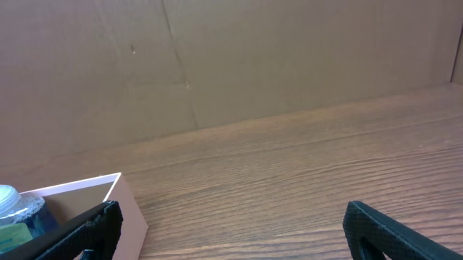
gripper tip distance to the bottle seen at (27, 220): 31.3 cm
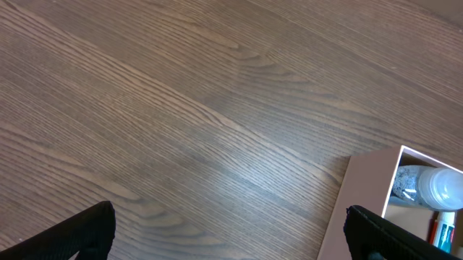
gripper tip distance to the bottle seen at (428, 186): 25.1 cm
